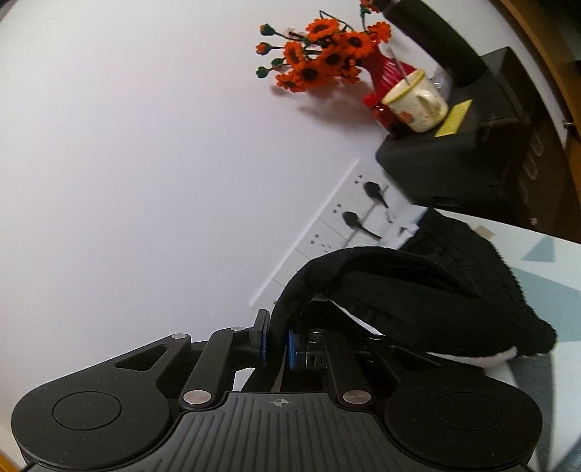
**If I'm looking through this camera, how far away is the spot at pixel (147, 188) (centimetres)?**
55.9 centimetres

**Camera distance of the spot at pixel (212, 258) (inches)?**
24.5 inches

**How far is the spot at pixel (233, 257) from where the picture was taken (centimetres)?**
62.6 centimetres

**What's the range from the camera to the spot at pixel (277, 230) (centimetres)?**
62.3 centimetres

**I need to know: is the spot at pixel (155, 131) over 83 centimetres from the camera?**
no

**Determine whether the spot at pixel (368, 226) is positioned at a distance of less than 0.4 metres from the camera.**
no

